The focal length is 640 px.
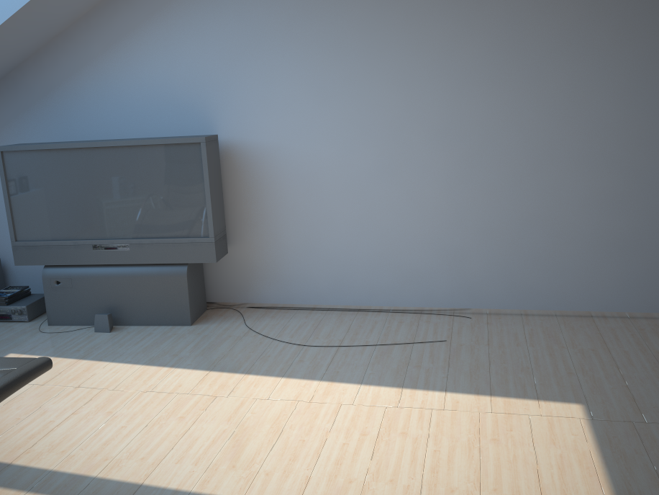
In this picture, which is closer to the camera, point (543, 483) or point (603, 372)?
point (543, 483)

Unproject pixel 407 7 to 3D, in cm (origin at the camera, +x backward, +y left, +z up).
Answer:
(-453, -55, 170)

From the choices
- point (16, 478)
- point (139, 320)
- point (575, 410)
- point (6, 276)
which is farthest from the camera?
point (6, 276)

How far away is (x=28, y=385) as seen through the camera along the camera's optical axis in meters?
4.02

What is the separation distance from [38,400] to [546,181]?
3.67m

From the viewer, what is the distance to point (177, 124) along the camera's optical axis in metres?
5.12

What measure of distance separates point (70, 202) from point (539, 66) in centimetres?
361

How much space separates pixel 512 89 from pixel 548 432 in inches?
95.7

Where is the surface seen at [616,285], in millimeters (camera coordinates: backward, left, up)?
(-4662, -2082, -277)

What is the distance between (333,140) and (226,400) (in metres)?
2.16

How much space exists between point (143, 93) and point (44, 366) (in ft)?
10.2

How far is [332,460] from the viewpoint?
3.03 meters

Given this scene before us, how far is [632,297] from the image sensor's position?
465cm

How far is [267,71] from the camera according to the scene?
15.9 ft

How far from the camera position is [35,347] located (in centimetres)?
467

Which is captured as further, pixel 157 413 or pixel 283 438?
pixel 157 413

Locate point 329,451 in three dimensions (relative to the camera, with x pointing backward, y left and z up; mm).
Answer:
(-3104, -1, -990)

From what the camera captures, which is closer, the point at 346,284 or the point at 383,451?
the point at 383,451

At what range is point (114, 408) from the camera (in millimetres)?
3661

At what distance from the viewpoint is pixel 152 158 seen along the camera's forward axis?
4.76 metres

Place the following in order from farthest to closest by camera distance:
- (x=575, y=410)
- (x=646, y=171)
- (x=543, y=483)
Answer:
1. (x=646, y=171)
2. (x=575, y=410)
3. (x=543, y=483)

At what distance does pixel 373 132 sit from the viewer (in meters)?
4.79

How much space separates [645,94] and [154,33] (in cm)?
363
